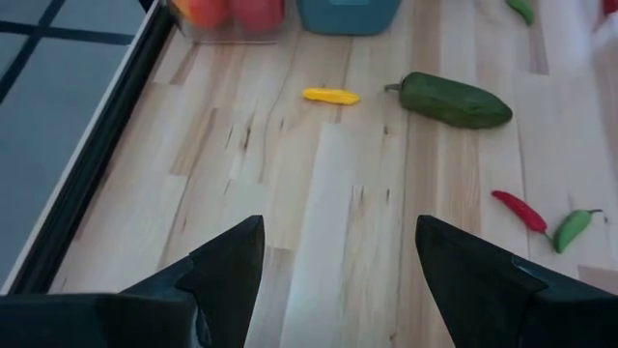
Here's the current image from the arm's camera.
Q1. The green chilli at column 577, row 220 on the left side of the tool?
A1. No.

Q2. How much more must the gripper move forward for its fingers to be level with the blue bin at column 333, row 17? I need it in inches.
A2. 12.8 inches or so.

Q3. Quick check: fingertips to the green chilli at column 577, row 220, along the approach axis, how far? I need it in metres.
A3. Looks like 0.167 metres.

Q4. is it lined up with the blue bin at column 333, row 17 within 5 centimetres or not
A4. No.

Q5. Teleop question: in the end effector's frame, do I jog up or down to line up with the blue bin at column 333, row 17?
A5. Move the gripper up.

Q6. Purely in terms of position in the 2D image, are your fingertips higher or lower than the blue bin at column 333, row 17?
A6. In the 2D image, the fingertips appear lower than the blue bin at column 333, row 17.

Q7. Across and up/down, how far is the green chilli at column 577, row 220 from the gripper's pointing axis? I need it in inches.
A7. It's 9.5 inches right and 3.3 inches down.

